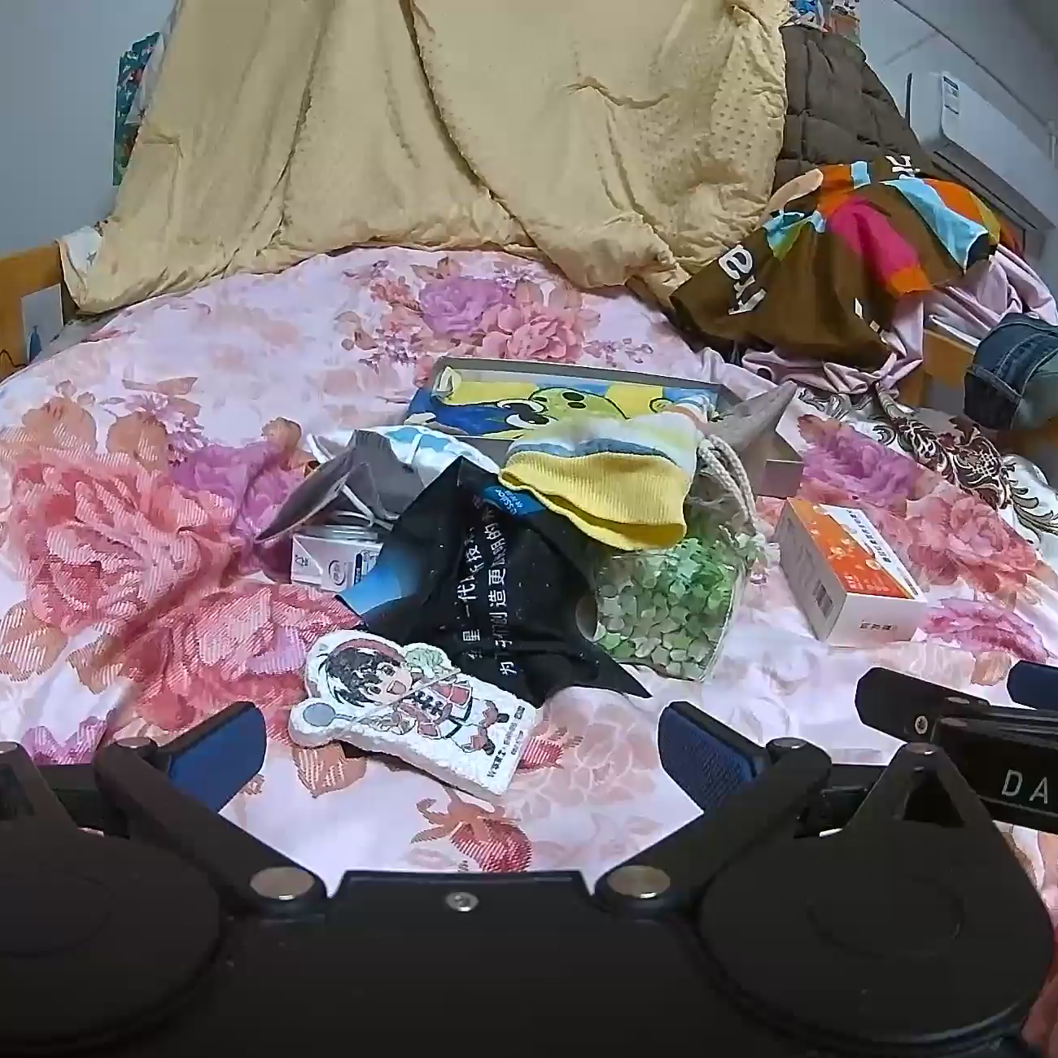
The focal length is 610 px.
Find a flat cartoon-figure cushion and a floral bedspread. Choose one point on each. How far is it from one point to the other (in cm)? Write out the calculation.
Flat cartoon-figure cushion: pixel (410, 717), depth: about 23.5 cm
Floral bedspread: pixel (73, 521), depth: about 26.3 cm
Difference in the image plane: about 19.4 cm
Depth difference = 26.3 - 23.5 = 2.8 cm
Total distance = sqrt(difference in the image plane^2 + depth difference^2) = sqrt(19.4^2 + 2.8^2) = 19.6 cm
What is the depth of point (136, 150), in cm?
84.6
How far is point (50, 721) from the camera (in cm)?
18.9
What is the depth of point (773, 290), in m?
0.679
